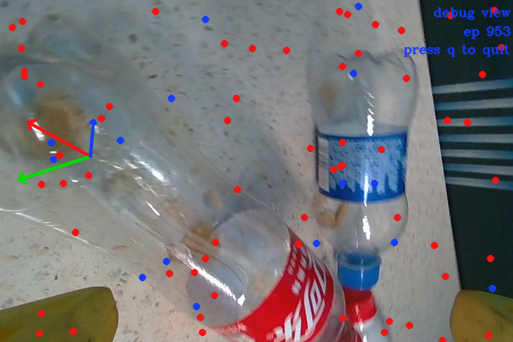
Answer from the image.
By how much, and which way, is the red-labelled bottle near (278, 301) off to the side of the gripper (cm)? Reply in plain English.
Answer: Probably 0.2 cm left.
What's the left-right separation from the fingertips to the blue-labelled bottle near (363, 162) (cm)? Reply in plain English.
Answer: 4.7 cm right, roughly.
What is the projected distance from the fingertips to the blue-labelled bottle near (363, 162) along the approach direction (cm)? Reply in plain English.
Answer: 11.5 cm ahead.
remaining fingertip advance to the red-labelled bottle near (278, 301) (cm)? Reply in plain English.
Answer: Approximately 3.8 cm.
